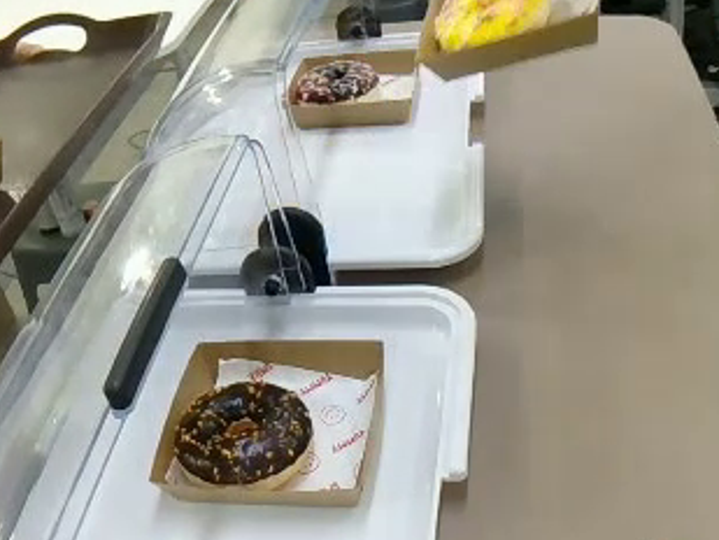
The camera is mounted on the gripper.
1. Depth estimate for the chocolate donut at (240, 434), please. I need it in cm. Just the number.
54.6
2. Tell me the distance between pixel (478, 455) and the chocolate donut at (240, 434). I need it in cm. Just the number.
15.8
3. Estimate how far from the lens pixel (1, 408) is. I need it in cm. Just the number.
39.4
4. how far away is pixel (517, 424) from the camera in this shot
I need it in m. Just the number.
0.561
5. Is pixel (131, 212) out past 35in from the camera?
No
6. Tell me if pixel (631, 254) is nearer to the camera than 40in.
Yes
